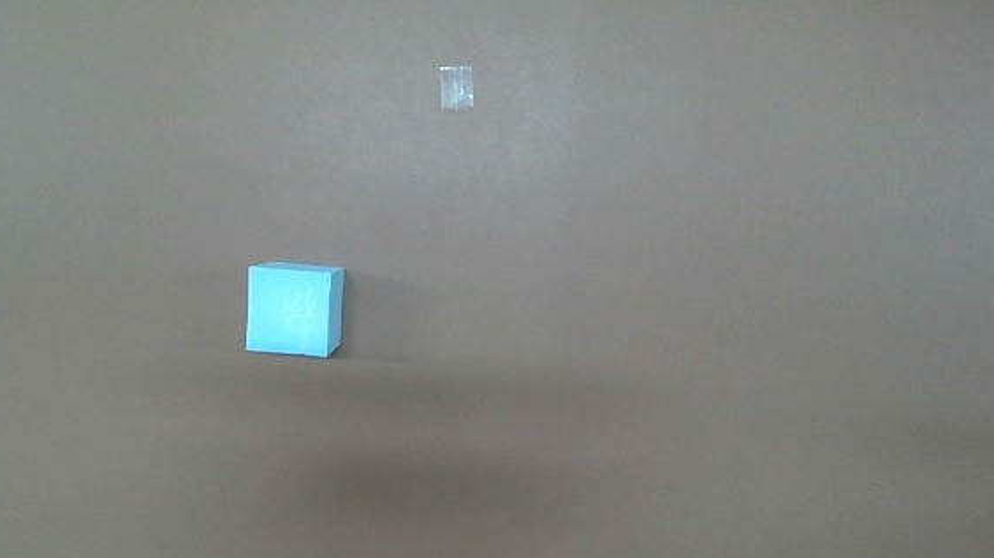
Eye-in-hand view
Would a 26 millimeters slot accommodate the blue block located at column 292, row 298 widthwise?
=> no
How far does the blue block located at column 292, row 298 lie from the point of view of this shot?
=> 0.484 meters
